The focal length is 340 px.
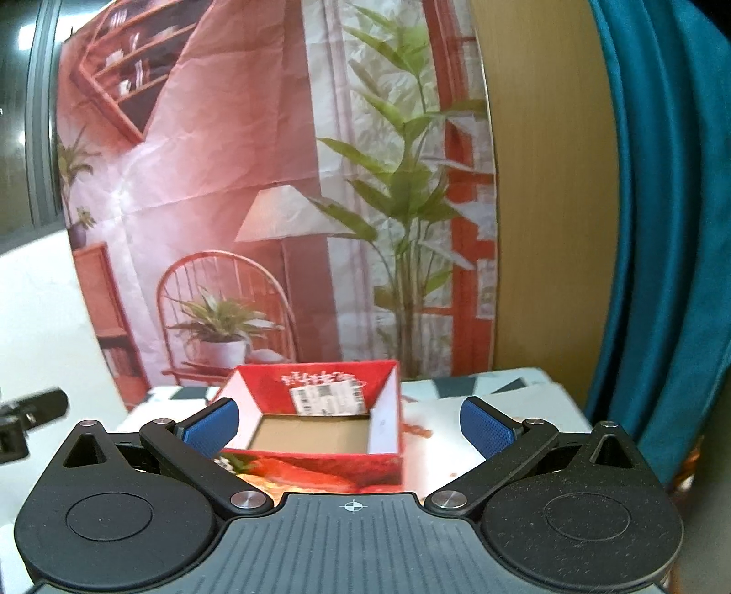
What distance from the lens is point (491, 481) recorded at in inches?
2.42

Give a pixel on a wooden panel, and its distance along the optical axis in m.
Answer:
(548, 183), 0.636 m

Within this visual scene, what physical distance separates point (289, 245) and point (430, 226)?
1.114 ft

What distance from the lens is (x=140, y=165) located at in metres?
0.75

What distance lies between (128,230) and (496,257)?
1.02 m

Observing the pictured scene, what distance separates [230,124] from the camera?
2.272ft

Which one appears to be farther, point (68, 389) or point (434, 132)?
point (68, 389)

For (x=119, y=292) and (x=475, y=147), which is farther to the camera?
(x=119, y=292)

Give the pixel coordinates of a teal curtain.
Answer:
(663,229)

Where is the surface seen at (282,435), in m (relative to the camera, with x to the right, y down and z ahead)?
(-0.133, 0.223, 0.621)

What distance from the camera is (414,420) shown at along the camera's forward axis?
0.64m

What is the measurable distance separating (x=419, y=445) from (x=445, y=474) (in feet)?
0.27

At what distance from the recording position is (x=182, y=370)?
0.99 metres

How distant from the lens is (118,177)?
2.506 ft

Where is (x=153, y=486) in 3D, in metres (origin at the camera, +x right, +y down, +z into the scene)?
(-0.040, 0.034, 0.054)

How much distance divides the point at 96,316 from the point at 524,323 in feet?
4.42

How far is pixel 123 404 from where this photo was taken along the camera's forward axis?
1.10 m

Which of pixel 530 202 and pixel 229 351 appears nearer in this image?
pixel 530 202

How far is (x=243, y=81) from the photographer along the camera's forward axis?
0.64 metres
